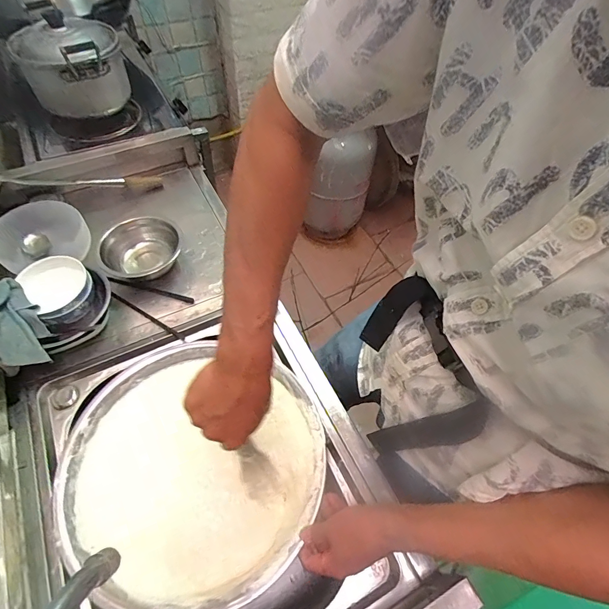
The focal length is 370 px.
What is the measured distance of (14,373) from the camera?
56.1 centimetres

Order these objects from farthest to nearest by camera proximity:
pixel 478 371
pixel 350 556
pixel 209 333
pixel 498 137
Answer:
1. pixel 209 333
2. pixel 350 556
3. pixel 478 371
4. pixel 498 137

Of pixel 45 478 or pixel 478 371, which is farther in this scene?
pixel 45 478

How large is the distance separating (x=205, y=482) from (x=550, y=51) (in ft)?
1.898

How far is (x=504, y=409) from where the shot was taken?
0.283 m

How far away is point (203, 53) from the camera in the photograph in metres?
1.608

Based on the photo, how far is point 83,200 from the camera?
2.770 feet

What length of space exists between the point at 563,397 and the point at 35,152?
131.4cm

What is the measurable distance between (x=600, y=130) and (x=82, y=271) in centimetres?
68.6

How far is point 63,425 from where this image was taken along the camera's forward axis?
559 millimetres

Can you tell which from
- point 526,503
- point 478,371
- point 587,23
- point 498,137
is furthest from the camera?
point 526,503

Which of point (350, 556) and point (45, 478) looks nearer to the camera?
point (350, 556)

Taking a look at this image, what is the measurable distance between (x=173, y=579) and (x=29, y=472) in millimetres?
253

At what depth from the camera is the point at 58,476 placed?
497mm

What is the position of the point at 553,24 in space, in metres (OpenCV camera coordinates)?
(0.118, -0.133, 0.177)

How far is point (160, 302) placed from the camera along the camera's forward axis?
67.0cm

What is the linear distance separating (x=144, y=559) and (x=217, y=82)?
6.236 feet

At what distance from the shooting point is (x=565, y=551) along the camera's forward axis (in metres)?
0.295

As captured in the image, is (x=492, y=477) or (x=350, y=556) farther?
(x=350, y=556)

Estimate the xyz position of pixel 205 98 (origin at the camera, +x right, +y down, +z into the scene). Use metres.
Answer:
(-0.470, -0.978, 1.765)

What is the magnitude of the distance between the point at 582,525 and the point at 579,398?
0.153 meters

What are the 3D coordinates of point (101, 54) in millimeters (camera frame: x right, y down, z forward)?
(-443, -544, 814)

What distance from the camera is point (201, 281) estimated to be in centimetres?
70.1
